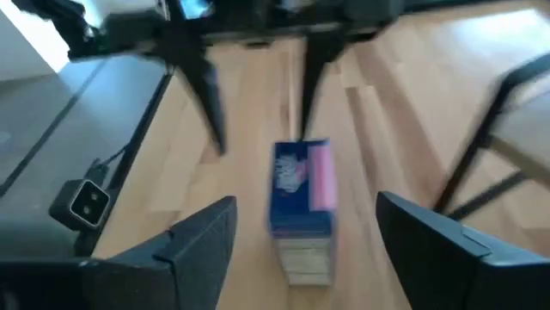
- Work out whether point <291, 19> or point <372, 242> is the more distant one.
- point <372, 242>
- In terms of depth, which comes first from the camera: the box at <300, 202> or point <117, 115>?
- the box at <300, 202>
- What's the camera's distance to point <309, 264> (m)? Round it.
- 0.21 metres
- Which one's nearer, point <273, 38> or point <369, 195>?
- point <273, 38>
